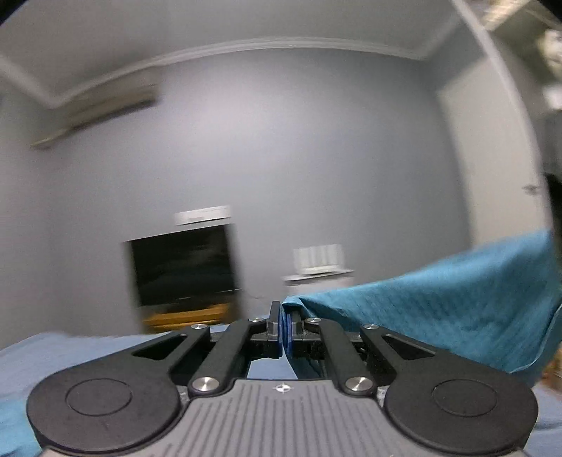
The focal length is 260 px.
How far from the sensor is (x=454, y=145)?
2.106m

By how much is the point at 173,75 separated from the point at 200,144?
2.705ft

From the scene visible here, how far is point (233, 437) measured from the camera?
41 millimetres

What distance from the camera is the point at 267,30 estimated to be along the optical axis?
6.091 ft

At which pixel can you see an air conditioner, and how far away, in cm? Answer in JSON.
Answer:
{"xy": [94, 116], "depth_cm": 185.9}

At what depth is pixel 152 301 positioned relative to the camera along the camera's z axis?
5.577ft

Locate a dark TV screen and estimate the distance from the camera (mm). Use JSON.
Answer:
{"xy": [183, 266], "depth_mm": 1734}

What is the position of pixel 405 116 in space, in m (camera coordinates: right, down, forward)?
(1.182, -1.203, 2.107)

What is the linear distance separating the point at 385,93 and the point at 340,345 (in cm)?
268.3

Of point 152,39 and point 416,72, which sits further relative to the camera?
point 416,72

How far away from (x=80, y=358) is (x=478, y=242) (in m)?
2.959

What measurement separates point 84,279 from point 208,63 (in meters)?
2.180

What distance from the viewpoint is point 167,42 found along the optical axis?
174.9 centimetres

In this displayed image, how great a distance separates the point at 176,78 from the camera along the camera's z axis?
1.940 metres

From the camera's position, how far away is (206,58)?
196.8cm

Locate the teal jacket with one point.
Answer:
(438, 316)

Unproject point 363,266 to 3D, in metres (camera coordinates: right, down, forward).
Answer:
(0.639, 0.165, 1.979)

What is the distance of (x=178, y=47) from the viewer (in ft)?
6.086
